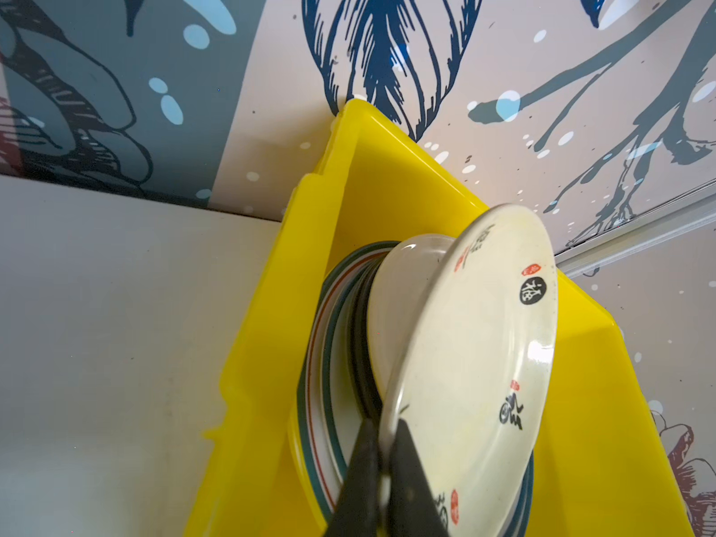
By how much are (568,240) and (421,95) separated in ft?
1.39

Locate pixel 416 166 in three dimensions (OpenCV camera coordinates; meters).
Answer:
(0.040, -0.063, 0.197)

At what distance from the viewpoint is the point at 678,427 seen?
401 millimetres

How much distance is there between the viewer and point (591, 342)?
323mm

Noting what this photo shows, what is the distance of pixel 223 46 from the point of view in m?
0.15

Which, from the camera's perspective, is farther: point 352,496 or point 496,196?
point 496,196

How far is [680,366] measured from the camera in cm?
40.1

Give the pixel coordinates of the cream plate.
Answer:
[474, 372]

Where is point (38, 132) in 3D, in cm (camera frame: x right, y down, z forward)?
(-15.7, -6.3, 16.1)

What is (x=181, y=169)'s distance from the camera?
198 millimetres

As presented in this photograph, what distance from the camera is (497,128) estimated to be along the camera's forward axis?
0.23 meters

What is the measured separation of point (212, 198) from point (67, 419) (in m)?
0.14

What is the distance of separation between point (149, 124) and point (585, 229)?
0.55 metres

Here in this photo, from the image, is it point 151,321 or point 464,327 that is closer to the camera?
point 464,327

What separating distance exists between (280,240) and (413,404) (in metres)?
0.08

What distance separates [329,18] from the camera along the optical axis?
0.474 feet

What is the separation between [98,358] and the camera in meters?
0.15

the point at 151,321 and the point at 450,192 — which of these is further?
the point at 450,192
